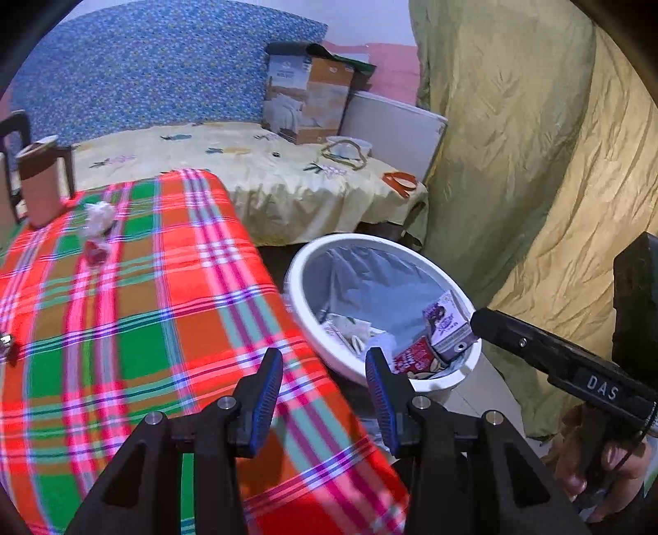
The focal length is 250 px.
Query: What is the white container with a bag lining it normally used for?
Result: Holding rubbish
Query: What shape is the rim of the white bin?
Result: Round
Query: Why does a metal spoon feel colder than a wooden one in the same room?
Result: Metal conducts heat away from your hand faster than wood does.
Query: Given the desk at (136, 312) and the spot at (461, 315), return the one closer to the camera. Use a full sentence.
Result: Comparing how far the desk at (136, 312) and the spot at (461, 315) are from the camera, the nearer is the desk at (136, 312).
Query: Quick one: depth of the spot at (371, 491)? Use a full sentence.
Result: Measured from the camera, the spot at (371, 491) is 5.0 in away.
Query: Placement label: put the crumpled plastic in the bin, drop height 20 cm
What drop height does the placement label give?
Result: The label gives a drop height of 20 cm.
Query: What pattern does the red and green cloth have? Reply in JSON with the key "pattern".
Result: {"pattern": "plaid"}
